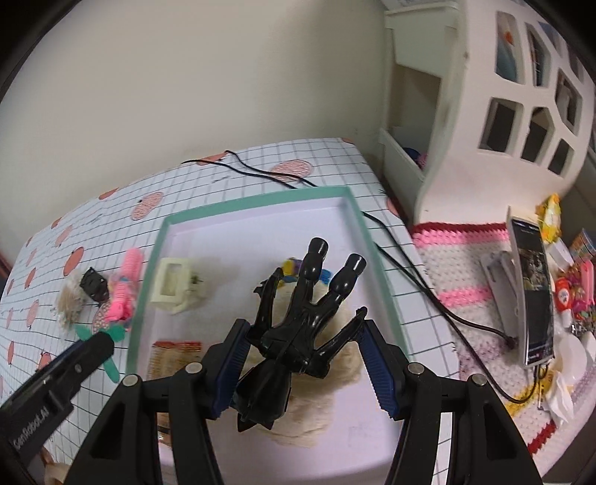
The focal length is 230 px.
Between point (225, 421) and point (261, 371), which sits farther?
point (225, 421)

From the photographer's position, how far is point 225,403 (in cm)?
7.2

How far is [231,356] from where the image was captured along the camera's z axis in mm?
87

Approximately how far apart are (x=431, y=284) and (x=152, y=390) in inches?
9.47

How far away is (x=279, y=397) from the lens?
0.089 meters

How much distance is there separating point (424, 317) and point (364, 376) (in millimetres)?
80

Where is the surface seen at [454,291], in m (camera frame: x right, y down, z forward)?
(0.165, 0.031, 0.207)

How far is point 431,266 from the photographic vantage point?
22.5 centimetres

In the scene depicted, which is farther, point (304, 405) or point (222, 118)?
point (222, 118)

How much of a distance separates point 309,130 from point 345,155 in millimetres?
131

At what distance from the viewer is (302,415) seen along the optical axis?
126 millimetres

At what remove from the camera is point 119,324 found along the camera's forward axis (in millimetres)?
175

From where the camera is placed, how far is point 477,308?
0.636 feet

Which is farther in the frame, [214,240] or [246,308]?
[214,240]

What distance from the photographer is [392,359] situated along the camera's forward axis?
3.27 inches

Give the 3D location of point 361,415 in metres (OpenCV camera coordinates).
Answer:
(0.045, 0.116, 0.144)

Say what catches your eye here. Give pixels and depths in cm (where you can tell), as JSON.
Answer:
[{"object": "pink crochet mat", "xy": [465, 298], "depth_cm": 20.2}, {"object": "snack packet", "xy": [171, 354], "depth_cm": 15.6}, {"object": "beige fluffy wad", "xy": [339, 377], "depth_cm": 13.7}, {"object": "phone", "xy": [528, 291]}, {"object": "black cable", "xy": [409, 276]}, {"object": "tray", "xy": [260, 203], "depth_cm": 25.9}]

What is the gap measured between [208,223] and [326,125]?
0.331 meters
